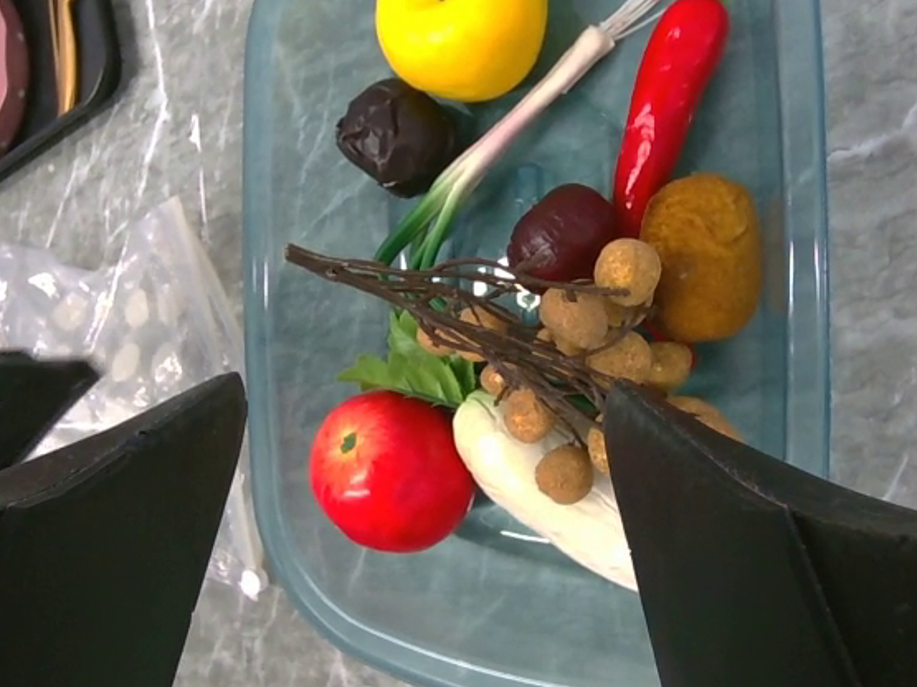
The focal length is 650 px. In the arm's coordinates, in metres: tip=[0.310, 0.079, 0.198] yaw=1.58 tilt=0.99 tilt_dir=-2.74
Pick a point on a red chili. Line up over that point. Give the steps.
Red chili: pixel (684, 50)
Spot straight below the gripper: (557, 367)
Offset right in the image ≈ 0.031 m
Offset up in the image ≈ 0.128 m
Image right, in the arm's axes = (cos(yaw), sin(yaw)) = (cos(1.58), sin(1.58)) = (-0.009, 1.000)
Image up, in the arm's axes = (-sin(yaw), cos(yaw)) = (-1.000, -0.009)
Move = offset right × image right + offset up × image up = 0.031 × (-0.009, 1.000) + 0.128 × (-1.000, -0.009) = (-0.128, 0.030) m
New position = tip + move = (0.310, 0.079) + (-0.128, 0.030) = (0.182, 0.109) m
Length of the move = √((-0.128)² + 0.030²) = 0.131 m
Lined up before the move (within 0.02 m)? 0.131 ≥ 0.02, so no
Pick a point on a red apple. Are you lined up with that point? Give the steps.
Red apple: pixel (390, 479)
Spot straight below the gripper: (557, 367)
Offset right in the image ≈ -0.088 m
Offset up in the image ≈ -0.055 m
Image right, in the arm's axes = (cos(yaw), sin(yaw)) = (cos(1.58), sin(1.58)) = (-0.009, 1.000)
Image up, in the arm's axes = (-sin(yaw), cos(yaw)) = (-1.000, -0.009)
Move = offset right × image right + offset up × image up = -0.088 × (-0.009, 1.000) + (-0.055) × (-1.000, -0.009) = (0.056, -0.088) m
New position = tip + move = (0.310, 0.079) + (0.056, -0.088) = (0.366, -0.009) m
Length of the move = √(0.056² + (-0.088)²) = 0.104 m
Lined up (within 0.02 m)? 0.104 ≥ 0.02, so no
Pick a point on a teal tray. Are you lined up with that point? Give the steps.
Teal tray: pixel (486, 620)
Spot straight below the gripper: (557, 367)
Offset right in the image ≈ -0.078 m
Offset up in the image ≈ -0.148 m
Image right, in the arm's axes = (cos(yaw), sin(yaw)) = (cos(1.58), sin(1.58)) = (-0.009, 1.000)
Image up, in the arm's axes = (-sin(yaw), cos(yaw)) = (-1.000, -0.009)
Move = offset right × image right + offset up × image up = -0.078 × (-0.009, 1.000) + (-0.148) × (-1.000, -0.009) = (0.149, -0.077) m
New position = tip + move = (0.310, 0.079) + (0.149, -0.077) = (0.459, 0.002) m
Length of the move = √(0.149² + (-0.077)²) = 0.168 m
Lined up (within 0.02 m)? 0.168 ≥ 0.02, so no
